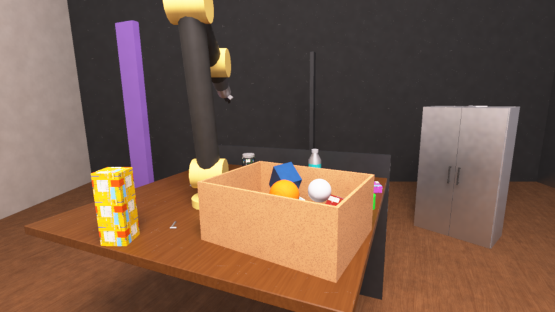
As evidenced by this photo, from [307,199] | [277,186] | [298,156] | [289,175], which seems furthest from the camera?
[298,156]

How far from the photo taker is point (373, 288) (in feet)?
5.14

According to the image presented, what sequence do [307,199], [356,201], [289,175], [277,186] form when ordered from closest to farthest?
[356,201] → [277,186] → [289,175] → [307,199]

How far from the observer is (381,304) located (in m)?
1.52

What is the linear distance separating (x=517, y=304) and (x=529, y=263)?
52.4 cm

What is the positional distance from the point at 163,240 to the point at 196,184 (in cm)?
26.3

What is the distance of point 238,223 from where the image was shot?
0.75 m

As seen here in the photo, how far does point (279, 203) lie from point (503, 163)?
195.8cm

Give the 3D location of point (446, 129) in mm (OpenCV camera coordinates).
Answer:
(1232, -191, 2155)

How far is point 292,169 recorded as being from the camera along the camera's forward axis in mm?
875

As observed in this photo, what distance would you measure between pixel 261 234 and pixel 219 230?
13.9 centimetres

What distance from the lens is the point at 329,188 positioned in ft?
2.71

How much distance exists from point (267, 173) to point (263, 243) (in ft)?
1.16

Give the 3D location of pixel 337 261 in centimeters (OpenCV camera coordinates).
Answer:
(12.7, 22.4, 62.7)

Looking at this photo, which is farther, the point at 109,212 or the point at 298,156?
the point at 298,156

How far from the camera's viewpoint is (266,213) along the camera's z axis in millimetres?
701

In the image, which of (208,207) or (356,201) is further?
(208,207)

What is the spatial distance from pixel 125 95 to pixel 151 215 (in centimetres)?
145.3

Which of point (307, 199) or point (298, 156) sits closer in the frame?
point (307, 199)

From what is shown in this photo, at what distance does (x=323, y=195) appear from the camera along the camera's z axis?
813 mm

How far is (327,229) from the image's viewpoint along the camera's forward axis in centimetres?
62.2

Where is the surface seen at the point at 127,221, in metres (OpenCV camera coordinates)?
(-0.410, 0.178, 0.809)

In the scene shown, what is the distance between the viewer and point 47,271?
1866 mm
